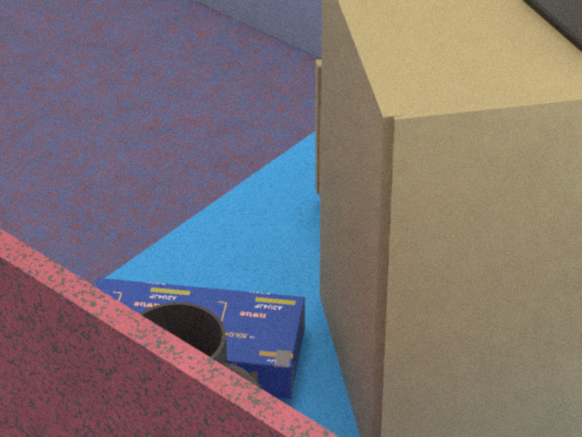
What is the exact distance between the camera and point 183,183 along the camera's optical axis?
8.372ft

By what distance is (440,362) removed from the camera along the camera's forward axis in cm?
117.9

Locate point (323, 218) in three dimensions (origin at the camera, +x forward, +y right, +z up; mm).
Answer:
(1335, 28, 0)

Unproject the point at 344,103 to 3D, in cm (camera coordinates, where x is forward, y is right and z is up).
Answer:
(116.9, 4.0, 8.6)

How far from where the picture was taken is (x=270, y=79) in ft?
9.14

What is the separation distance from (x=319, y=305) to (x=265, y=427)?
0.46 metres

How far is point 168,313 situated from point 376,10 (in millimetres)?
303

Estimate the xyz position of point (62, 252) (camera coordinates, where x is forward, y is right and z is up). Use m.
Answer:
(2.417, -0.355, -0.053)

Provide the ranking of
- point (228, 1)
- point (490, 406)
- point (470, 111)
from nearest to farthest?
point (470, 111)
point (490, 406)
point (228, 1)

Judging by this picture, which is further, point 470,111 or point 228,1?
point 228,1

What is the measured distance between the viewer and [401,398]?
1.20 m

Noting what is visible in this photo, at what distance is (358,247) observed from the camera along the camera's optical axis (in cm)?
117.8

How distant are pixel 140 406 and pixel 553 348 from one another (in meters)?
0.34

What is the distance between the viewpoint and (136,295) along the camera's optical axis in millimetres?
1354

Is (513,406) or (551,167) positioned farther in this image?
(513,406)

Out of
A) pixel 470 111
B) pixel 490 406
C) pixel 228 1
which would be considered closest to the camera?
pixel 470 111

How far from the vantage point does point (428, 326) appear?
1152 mm

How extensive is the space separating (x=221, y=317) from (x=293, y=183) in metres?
0.25

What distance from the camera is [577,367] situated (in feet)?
3.96

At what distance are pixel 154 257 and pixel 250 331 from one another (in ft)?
0.57

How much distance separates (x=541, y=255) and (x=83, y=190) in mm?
1505

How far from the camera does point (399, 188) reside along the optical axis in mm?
1065
